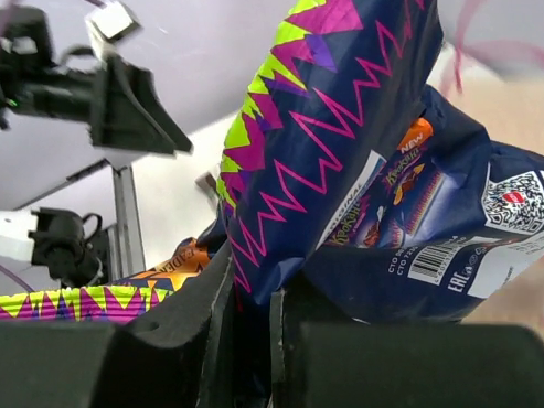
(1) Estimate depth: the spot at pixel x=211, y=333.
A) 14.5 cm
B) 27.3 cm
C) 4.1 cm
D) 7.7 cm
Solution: D
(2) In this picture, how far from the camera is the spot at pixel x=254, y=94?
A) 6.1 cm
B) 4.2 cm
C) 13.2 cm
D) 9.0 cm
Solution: D
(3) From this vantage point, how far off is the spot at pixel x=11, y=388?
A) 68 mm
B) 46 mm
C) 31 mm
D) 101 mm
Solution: C
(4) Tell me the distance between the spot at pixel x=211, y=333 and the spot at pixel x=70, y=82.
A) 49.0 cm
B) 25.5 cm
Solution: A
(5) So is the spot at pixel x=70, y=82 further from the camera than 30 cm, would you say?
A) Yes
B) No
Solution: A
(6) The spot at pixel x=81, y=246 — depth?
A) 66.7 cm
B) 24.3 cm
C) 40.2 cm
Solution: A
